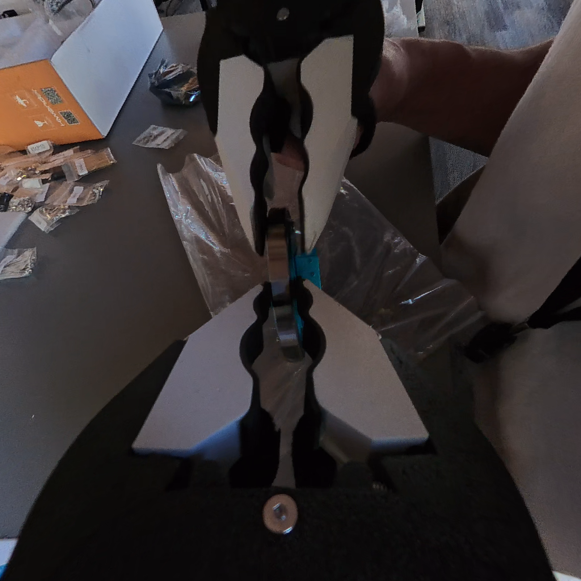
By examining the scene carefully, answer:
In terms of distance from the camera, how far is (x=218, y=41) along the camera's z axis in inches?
6.35

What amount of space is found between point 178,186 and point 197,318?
0.549ft

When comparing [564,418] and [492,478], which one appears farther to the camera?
[564,418]

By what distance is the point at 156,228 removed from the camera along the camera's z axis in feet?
0.978

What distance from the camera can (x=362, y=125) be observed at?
0.176 meters

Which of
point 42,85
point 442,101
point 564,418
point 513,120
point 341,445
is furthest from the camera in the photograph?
point 42,85

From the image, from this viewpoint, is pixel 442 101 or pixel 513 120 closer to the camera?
pixel 513 120

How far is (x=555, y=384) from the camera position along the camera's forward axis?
157 millimetres

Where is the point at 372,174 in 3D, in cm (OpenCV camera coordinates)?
(8.0, -11.2, 29.8)

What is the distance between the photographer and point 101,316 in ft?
0.821

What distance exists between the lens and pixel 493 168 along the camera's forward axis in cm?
21.4

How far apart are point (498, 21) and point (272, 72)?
2675 millimetres

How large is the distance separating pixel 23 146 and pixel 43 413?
1.269ft

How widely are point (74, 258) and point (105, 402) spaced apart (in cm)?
16.1

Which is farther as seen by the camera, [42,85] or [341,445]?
[42,85]

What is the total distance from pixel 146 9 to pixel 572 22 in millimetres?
615

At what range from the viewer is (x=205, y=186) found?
321 mm

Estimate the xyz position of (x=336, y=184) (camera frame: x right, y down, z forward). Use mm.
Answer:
(22, -50, 146)

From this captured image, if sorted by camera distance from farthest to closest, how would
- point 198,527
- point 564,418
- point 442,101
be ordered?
point 442,101, point 564,418, point 198,527

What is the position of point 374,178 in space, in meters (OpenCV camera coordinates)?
(0.081, -0.107, 0.295)

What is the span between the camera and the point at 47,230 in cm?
31.6

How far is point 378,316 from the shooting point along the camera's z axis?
8.60 inches

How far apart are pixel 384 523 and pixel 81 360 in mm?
262
